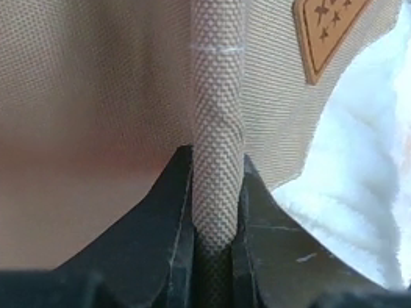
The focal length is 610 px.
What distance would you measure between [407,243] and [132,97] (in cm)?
38.9

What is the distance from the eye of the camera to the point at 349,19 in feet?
0.544

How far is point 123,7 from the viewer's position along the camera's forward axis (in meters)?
0.129

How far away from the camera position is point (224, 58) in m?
0.100

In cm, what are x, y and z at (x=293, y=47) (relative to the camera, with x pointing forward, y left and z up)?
(14.8, -2.1, 2.6)

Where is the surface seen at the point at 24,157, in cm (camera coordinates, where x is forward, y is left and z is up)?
(15.1, 4.5, -0.1)

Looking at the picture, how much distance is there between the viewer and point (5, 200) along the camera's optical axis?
0.160 m

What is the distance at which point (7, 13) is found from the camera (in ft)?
0.407

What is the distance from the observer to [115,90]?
5.47 inches

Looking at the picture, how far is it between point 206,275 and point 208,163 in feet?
0.061

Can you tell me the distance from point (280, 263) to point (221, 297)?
24mm

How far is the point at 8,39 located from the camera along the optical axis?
12.7cm

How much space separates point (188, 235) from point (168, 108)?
0.157 feet

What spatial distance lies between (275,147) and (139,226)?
7.1 centimetres

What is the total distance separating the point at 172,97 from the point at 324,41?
0.156ft

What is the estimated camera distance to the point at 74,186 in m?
0.156

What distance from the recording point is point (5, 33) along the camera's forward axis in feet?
0.415

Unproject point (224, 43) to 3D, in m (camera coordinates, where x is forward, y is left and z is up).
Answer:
(0.100, -0.003, 0.018)
